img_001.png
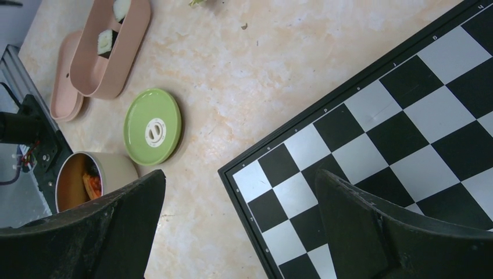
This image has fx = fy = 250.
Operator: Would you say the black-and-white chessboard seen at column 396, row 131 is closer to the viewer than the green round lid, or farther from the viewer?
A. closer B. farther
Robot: A
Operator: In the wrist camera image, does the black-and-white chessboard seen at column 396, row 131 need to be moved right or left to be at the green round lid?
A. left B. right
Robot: A
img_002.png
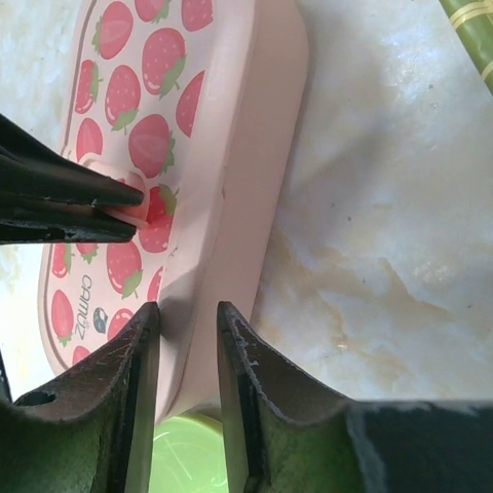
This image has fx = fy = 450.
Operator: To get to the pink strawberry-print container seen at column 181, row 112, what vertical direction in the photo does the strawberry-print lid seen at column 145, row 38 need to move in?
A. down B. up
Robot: A
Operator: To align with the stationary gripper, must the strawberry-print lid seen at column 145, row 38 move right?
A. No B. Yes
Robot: B
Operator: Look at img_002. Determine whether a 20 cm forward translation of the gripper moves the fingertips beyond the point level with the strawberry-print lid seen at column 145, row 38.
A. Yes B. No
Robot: A
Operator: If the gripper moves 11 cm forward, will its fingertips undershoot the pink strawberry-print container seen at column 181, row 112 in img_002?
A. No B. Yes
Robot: A
